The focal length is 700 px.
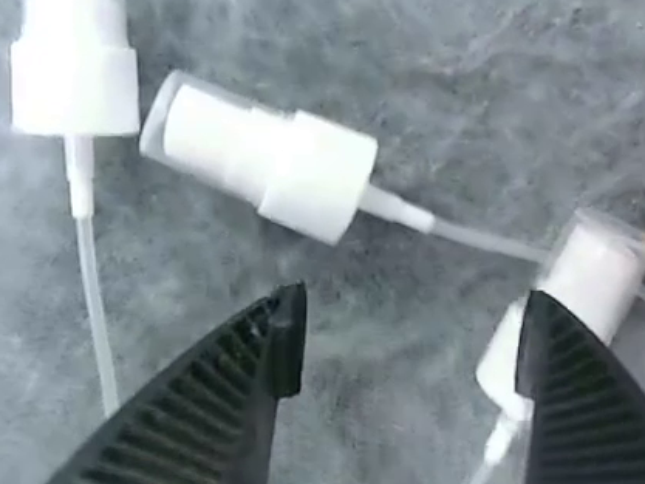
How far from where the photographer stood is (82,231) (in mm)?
161

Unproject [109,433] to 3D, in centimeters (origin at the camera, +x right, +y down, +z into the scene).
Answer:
(-2.8, 2.5, 9.6)

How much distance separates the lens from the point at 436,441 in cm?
16.7

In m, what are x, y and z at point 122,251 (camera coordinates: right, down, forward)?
(-0.045, 0.002, 0.162)

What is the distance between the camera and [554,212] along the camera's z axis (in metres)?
0.147

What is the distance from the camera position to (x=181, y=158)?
0.465 feet

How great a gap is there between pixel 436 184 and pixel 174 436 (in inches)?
3.08

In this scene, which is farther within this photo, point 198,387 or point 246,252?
point 246,252

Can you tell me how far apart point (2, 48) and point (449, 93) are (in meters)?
0.095

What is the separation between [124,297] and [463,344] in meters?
0.078

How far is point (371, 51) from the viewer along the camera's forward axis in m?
0.143

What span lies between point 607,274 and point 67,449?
0.132m

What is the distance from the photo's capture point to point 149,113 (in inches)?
5.90

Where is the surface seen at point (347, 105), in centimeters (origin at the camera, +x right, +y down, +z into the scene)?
(0.5, -2.9, 14.7)

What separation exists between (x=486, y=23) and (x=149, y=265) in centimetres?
9.1

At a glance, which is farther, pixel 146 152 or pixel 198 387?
pixel 146 152

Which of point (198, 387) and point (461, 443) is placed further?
point (461, 443)

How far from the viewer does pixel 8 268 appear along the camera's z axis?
166 mm

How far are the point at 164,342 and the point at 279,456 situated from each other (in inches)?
1.52

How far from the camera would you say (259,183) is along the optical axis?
137 millimetres

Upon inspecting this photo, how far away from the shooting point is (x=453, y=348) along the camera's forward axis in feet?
0.527
